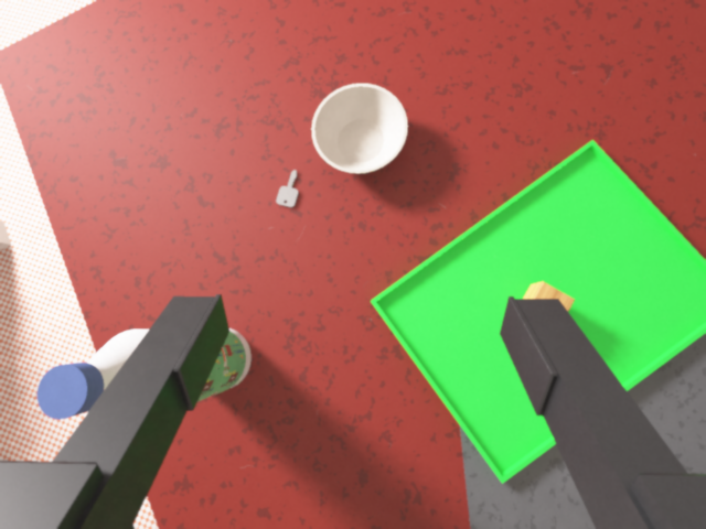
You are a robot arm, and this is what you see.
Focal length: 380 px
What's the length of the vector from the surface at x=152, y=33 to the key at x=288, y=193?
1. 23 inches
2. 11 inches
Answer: 2
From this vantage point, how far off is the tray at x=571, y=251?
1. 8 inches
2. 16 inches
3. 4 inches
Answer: 2
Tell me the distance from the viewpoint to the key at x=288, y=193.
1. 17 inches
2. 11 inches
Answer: 1
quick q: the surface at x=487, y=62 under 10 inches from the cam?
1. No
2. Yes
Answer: 1
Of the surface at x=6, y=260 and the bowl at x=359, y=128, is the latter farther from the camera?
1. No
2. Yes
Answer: 1
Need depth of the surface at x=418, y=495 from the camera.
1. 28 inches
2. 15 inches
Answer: 2
